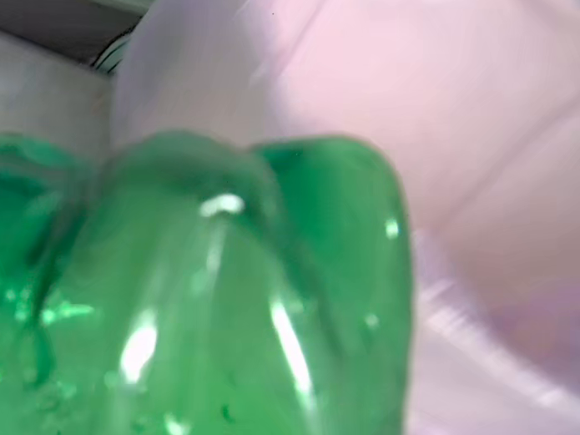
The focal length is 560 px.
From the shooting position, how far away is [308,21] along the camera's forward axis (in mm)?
378

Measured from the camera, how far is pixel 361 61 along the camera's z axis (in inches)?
16.21

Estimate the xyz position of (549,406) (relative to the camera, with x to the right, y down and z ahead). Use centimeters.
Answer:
(7.7, 5.7, 20.0)

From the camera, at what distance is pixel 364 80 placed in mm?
421

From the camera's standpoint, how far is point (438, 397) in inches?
8.13

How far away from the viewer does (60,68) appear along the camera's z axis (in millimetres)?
530

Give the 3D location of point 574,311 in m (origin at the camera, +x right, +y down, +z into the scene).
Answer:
(0.137, 0.048, 0.339)

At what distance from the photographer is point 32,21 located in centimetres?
52.3

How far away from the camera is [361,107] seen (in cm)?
43.5

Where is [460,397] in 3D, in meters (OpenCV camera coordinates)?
(0.053, 0.057, 0.203)

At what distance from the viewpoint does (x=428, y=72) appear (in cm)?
41.7

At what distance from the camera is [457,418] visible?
21.3 centimetres
